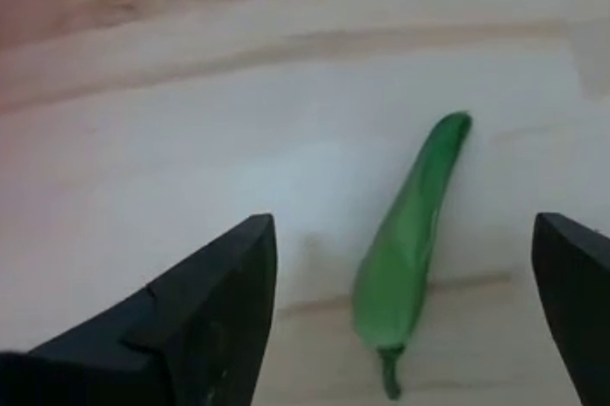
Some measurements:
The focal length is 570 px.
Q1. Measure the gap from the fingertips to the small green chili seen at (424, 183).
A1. 0.7 inches

